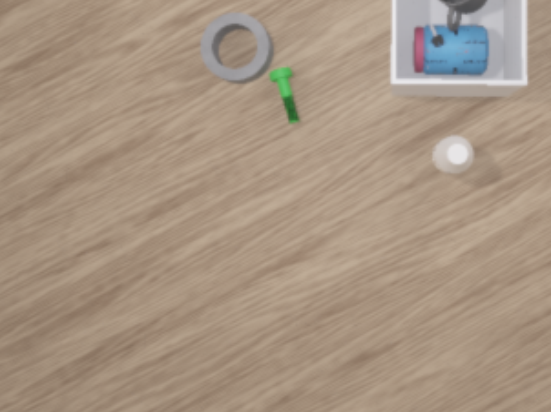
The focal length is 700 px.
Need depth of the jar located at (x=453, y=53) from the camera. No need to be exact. roughly 108 cm
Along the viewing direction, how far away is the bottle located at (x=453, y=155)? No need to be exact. roughly 102 cm
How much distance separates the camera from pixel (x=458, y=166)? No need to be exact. roughly 105 cm
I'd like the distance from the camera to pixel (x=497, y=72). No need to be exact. roughly 114 cm
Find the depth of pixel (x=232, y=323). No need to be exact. roughly 124 cm
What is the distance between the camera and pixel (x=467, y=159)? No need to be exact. roughly 105 cm
